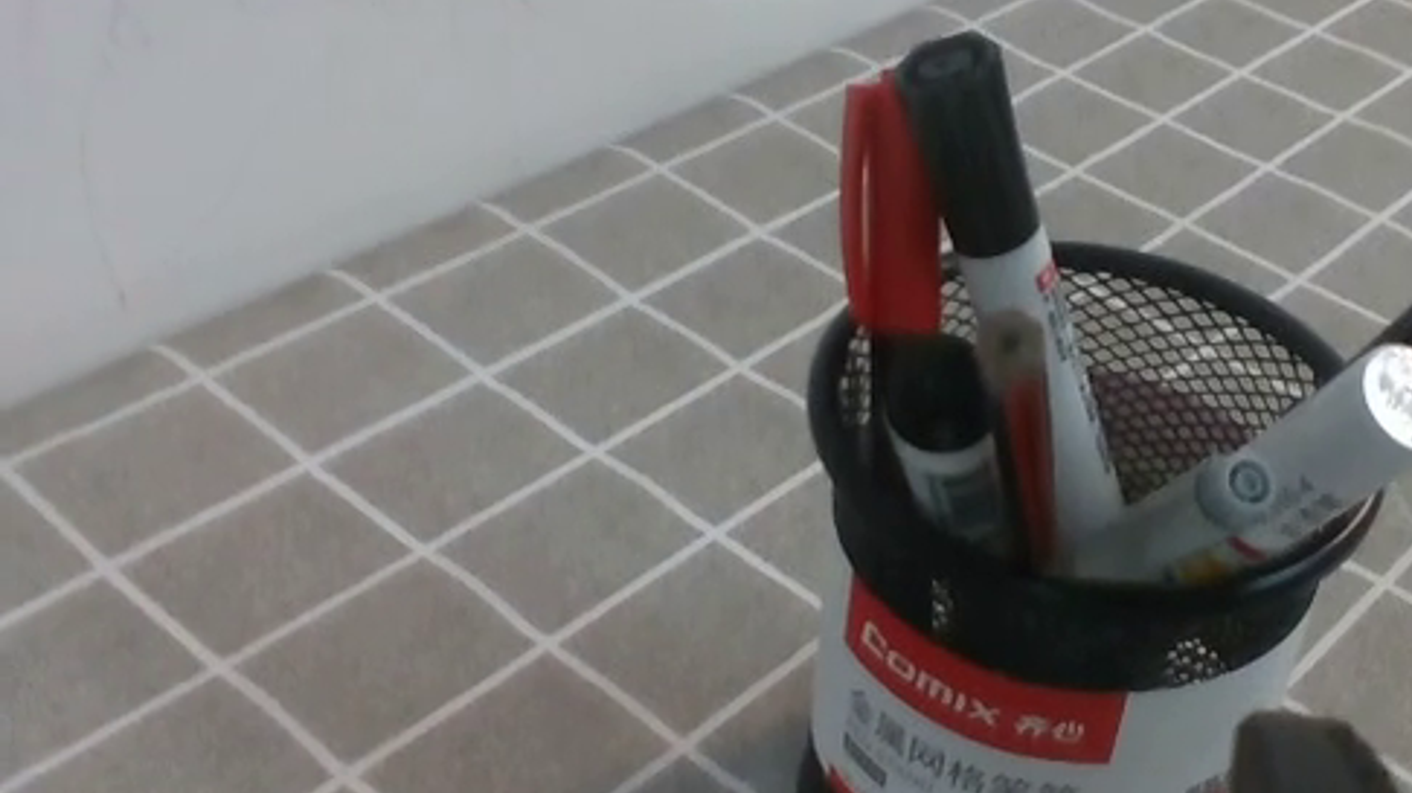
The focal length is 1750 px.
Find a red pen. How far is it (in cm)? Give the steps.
Position in the image: (887, 233)
Opposite edges: (846, 277), (939, 277)
Size in the image = 939 − 846 = 93 px
Actual size ≈ 1.5 cm
Distance = focal length × actual size / size in the image = 1750 × 1.5 / 93 = 28.2 cm
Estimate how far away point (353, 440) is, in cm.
39.7
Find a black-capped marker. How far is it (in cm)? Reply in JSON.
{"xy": [989, 248], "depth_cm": 27.1}
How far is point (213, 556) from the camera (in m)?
0.367
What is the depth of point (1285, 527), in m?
0.235
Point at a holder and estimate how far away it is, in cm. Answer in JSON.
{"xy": [1003, 727], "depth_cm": 26.3}
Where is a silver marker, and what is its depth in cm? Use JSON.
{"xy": [1323, 454], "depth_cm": 22.5}
